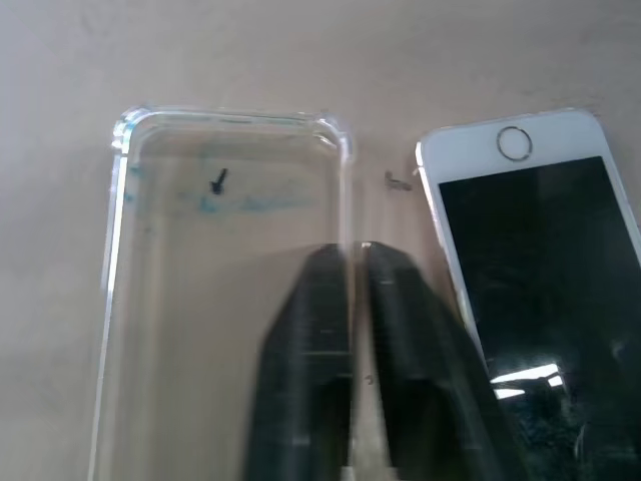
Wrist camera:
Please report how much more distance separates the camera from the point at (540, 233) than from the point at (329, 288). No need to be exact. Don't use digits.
Three centimetres
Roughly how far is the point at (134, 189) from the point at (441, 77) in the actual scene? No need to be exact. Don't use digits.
Nine centimetres
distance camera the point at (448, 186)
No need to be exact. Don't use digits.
Eleven centimetres
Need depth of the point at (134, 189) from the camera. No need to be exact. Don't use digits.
Eleven centimetres
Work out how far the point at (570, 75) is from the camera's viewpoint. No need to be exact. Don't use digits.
Twelve centimetres
